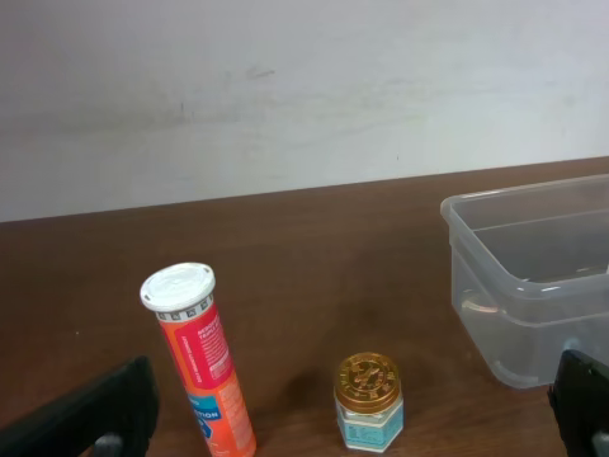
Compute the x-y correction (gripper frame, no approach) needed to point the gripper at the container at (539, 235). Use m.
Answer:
right: 0.165 m / down: 0.097 m
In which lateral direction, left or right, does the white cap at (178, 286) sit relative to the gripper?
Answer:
left
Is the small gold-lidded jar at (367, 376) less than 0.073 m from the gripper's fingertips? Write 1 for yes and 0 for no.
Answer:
0
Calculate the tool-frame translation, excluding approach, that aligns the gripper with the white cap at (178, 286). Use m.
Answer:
left: 0.086 m / down: 0.039 m
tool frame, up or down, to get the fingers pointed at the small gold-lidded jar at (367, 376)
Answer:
down
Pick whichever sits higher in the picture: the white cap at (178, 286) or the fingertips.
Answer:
the white cap at (178, 286)
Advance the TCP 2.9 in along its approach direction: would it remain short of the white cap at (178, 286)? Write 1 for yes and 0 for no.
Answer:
1
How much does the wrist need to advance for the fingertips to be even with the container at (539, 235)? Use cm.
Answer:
around 26.3 cm
